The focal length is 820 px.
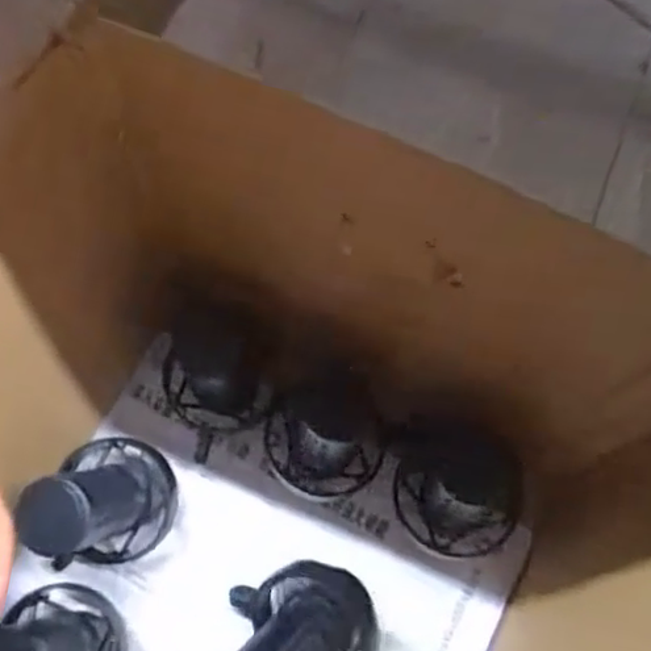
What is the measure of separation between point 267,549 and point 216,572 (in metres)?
0.048

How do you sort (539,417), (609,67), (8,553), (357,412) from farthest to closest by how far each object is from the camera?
(609,67) → (357,412) → (539,417) → (8,553)

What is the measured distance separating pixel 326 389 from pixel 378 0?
0.494 m

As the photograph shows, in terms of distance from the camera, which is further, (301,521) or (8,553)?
(301,521)

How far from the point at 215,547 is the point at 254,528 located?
3.8 cm

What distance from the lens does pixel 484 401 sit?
2.084ft

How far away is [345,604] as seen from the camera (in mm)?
626

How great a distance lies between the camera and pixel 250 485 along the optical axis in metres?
0.721

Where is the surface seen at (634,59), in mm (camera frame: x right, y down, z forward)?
(322, -278, 878)

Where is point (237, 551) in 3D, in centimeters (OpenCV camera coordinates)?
(-7.7, 19.6, 70.9)

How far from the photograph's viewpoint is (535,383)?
61.6cm

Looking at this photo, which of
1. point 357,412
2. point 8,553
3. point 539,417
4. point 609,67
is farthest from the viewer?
point 609,67

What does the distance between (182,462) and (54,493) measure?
170 mm

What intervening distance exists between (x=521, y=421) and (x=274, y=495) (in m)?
0.229

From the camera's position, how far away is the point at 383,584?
27.49 inches

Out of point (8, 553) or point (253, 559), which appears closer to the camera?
point (8, 553)

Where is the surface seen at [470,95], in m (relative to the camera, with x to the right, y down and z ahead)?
(0.168, -0.269, 0.969)

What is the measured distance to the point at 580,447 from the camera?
594mm

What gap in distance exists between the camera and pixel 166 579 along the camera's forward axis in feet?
2.291

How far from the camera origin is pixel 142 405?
0.745m

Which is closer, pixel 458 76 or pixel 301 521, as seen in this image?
pixel 301 521

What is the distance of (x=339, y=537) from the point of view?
71.0 centimetres

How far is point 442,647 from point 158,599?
0.239 meters
